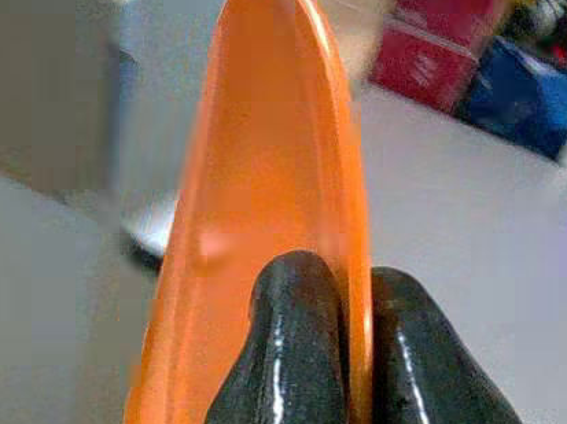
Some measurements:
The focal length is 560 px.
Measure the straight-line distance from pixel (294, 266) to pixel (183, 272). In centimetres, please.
approximately 13.0 centimetres
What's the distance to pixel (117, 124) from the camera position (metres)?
approximately 0.408 metres
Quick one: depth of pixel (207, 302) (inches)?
approximately 7.3 inches
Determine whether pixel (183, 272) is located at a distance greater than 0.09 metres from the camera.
yes
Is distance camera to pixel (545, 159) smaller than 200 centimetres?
yes
